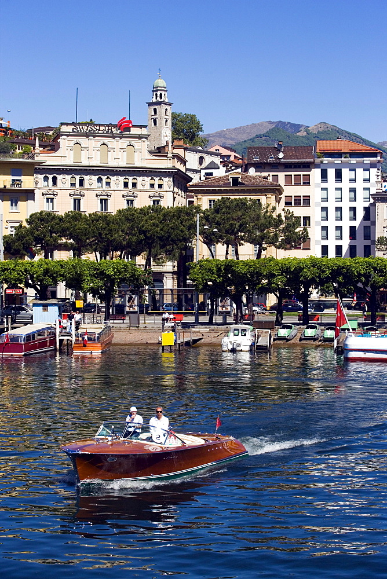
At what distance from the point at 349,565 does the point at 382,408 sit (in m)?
22.1

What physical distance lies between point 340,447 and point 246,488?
7.63 meters

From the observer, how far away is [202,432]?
3334cm

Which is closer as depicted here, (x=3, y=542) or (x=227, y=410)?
(x=3, y=542)

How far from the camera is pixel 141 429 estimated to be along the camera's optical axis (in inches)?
1061

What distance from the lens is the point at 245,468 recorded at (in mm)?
28844

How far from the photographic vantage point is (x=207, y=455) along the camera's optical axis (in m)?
27.6

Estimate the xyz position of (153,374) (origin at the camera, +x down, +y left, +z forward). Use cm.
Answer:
(621, 295, 5509)

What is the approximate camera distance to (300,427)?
36.1 m

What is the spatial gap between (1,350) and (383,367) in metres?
32.2

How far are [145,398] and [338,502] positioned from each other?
820 inches

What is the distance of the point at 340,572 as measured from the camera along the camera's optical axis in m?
19.2

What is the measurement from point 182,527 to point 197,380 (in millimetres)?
29737

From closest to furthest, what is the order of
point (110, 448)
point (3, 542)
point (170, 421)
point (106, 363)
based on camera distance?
point (3, 542)
point (110, 448)
point (170, 421)
point (106, 363)

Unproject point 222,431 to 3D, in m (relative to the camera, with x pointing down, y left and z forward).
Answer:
(6.55, -1.35, 34.66)

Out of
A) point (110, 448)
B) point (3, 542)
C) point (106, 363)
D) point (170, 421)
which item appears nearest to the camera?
point (3, 542)

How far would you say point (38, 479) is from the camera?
2712 centimetres

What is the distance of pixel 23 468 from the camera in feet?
93.7

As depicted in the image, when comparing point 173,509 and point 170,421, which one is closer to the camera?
point 173,509

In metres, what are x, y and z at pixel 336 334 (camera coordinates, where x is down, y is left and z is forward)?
(4.19, -13.15, 69.31)

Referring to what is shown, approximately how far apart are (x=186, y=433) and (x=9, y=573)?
1089 cm

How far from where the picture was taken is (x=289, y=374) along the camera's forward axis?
177 ft

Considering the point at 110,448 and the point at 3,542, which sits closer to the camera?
the point at 3,542
